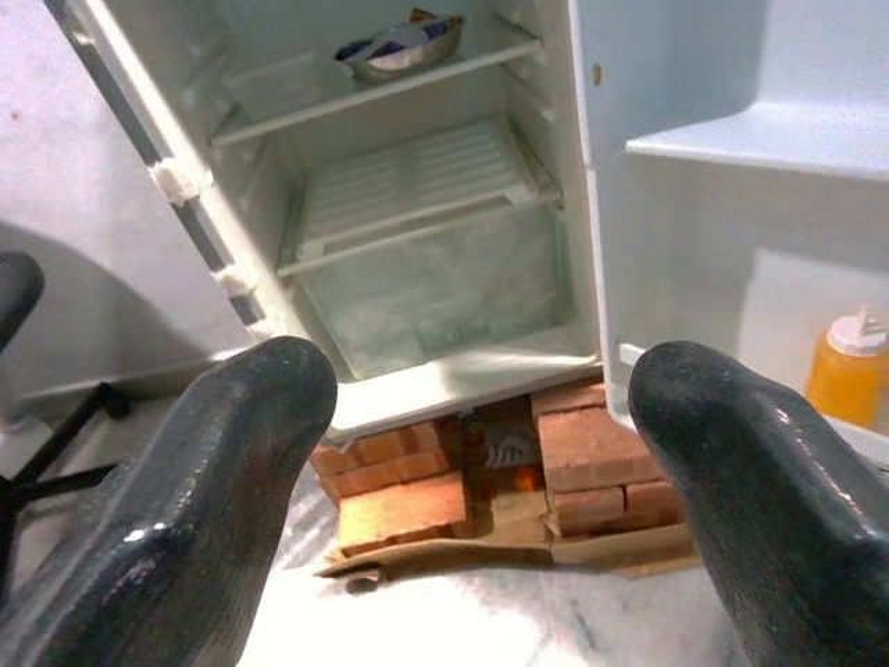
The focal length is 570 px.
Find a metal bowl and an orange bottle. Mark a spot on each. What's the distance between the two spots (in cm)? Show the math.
Metal bowl: pixel (414, 59), depth ~ 62.3 cm
Orange bottle: pixel (850, 367), depth ~ 45.5 cm
Difference in the image plane ~ 48.8 cm
Depth difference = 62.3 - 45.5 = 16.8 cm
Total distance = sqrt(difference in the image plane**2 + depth difference**2) = sqrt(48.8**2 + 16.8**2) = 51.6 cm
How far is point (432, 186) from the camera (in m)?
0.775
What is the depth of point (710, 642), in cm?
75.1
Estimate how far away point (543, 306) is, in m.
0.859
